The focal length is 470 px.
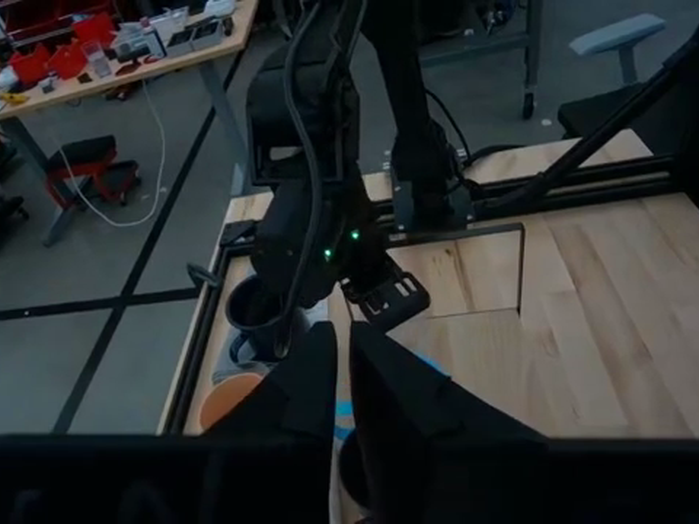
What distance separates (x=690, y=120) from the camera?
0.672 m

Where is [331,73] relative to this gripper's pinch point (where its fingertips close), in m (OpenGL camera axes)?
(-0.013, 0.149, -0.215)

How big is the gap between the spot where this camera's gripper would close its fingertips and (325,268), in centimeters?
23.4

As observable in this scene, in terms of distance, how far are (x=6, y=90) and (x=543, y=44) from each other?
306.3 centimetres

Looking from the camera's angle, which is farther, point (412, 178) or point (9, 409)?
point (9, 409)

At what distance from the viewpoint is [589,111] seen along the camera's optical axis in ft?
4.986

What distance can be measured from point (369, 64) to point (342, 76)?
3382 millimetres

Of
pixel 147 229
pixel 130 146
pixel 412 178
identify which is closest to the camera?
pixel 412 178

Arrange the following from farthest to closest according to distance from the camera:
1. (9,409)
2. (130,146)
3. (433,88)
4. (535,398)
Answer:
(130,146)
(433,88)
(9,409)
(535,398)

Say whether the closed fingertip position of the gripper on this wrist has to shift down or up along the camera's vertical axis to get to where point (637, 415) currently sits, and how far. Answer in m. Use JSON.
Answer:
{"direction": "down", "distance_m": 0.142}

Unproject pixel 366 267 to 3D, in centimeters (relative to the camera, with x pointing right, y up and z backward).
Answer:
(1.4, -0.5, -43.8)

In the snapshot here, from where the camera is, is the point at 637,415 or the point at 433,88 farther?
the point at 433,88

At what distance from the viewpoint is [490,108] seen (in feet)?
8.543

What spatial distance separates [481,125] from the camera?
2.506 metres

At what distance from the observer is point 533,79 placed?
7.903 ft

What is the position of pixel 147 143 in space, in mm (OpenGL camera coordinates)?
(-1473, 866, -3319)

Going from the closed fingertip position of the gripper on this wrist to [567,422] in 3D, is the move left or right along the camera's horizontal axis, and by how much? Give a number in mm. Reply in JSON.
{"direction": "right", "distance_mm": 233}

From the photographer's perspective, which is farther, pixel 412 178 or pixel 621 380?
pixel 412 178

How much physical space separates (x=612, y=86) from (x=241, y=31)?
1874 mm

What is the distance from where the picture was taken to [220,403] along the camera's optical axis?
17.48 inches

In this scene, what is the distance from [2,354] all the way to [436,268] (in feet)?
7.344

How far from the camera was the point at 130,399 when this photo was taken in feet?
5.638

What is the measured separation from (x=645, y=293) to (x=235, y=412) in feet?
2.241

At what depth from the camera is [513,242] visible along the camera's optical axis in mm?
733

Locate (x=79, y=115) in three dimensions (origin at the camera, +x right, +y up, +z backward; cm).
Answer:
(-236.6, 128.3, -391.9)

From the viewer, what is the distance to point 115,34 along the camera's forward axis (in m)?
2.377

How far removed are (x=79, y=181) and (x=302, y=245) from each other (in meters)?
3.078
